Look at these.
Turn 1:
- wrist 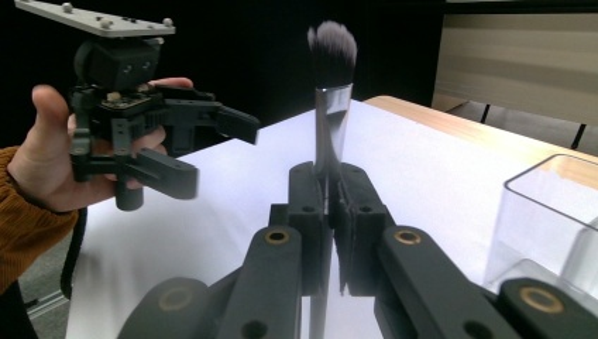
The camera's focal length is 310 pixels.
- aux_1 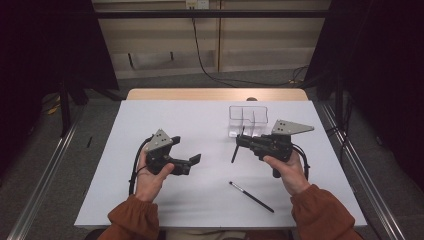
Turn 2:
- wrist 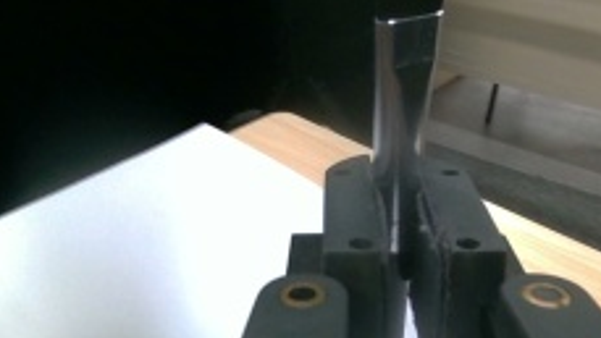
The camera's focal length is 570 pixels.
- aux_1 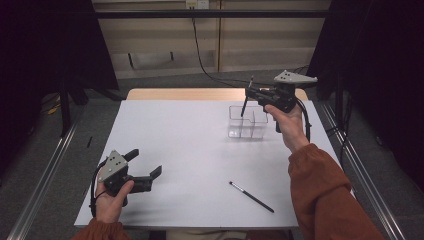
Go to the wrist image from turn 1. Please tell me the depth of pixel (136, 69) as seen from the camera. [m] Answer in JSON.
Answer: {"answer_m": 0.224}
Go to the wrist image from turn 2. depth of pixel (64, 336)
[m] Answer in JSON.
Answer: {"answer_m": 0.397}
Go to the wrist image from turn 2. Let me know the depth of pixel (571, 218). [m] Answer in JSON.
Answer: {"answer_m": 1.429}
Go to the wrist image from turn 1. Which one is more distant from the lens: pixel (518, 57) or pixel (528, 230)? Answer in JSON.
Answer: {"answer": "pixel (518, 57)"}
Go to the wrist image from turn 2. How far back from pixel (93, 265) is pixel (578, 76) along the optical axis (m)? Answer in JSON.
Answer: {"answer_m": 0.929}
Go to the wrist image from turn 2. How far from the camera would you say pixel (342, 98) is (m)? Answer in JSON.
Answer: {"answer_m": 1.233}
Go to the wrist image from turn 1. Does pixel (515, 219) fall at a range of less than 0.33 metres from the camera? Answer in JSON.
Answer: {"answer": true}
